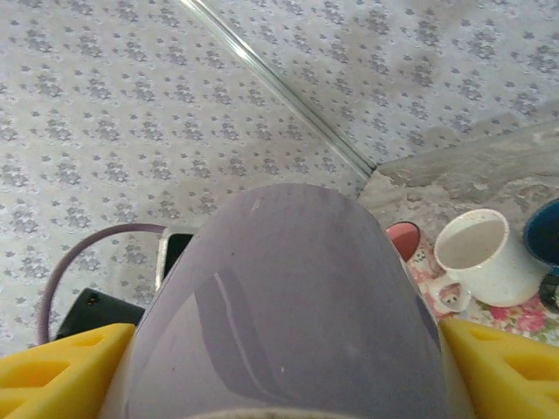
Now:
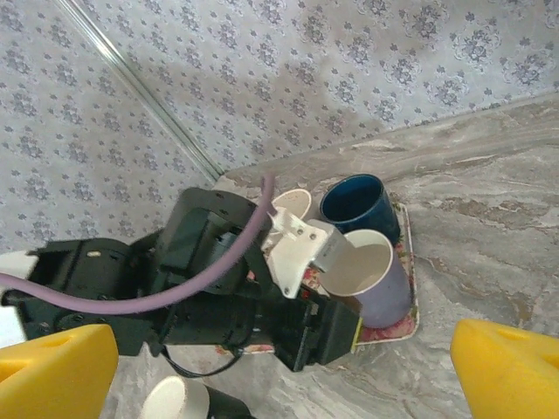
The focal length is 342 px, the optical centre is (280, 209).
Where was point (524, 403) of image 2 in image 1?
on the gripper
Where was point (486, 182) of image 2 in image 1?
out of view
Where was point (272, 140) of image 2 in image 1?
[435, 130]
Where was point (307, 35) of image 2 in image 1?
out of view
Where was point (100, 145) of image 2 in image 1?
[256, 156]
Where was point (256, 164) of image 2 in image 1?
[414, 156]
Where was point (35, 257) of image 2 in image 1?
moved
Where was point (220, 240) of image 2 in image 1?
moved
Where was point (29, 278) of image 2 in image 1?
moved
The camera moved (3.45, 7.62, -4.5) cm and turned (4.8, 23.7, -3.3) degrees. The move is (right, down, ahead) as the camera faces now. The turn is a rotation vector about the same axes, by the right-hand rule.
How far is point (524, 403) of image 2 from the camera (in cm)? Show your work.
Match in image 1: it moves with the camera, so can't triangulate
Depth ≈ 6.8 cm
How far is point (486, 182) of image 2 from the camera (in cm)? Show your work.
Match in image 1: out of view, so can't triangulate
Depth ≈ 45.7 cm
